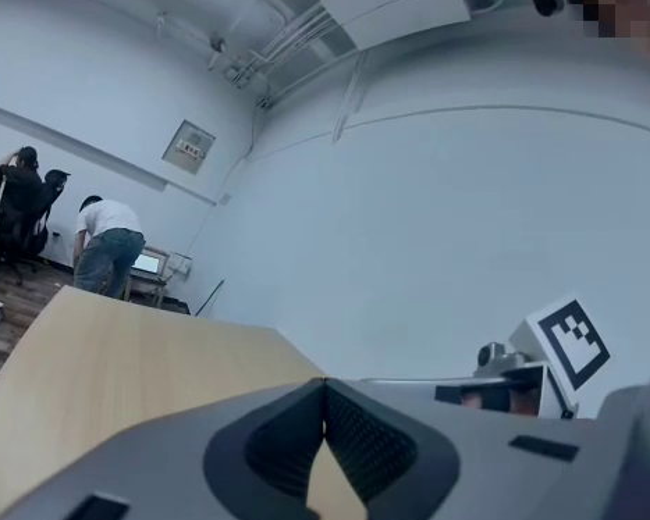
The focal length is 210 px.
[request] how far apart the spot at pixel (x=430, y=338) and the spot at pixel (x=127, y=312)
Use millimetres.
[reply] about 1076 mm
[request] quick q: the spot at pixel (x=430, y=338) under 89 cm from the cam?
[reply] yes
